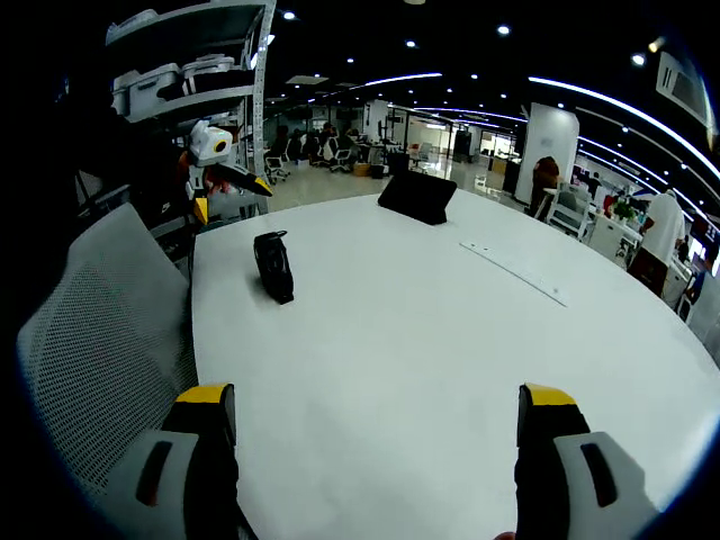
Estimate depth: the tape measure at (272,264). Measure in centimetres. 33.2 cm
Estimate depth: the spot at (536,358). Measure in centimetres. 27.4 cm
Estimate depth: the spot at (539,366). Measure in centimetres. 26.2 cm
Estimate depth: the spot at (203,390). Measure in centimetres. 8.1 cm
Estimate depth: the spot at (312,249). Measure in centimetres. 49.7 cm
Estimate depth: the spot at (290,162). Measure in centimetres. 501.7 cm
